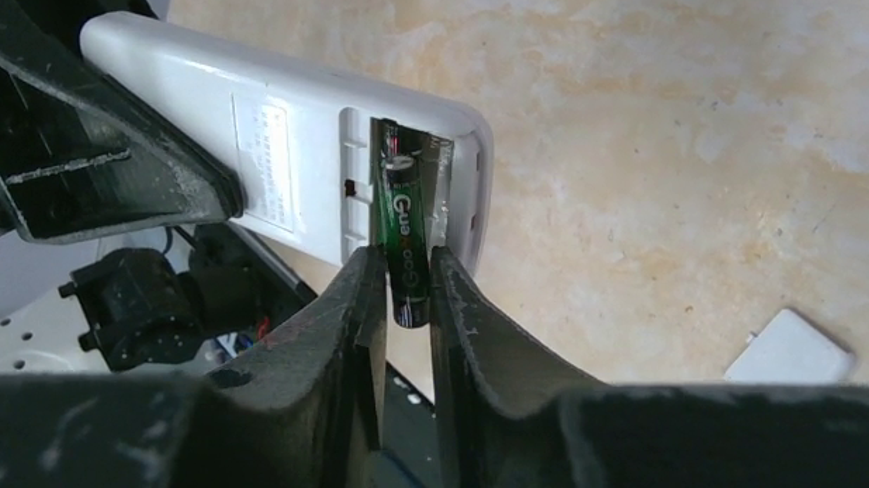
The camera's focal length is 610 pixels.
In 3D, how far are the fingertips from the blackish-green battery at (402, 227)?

13 millimetres.

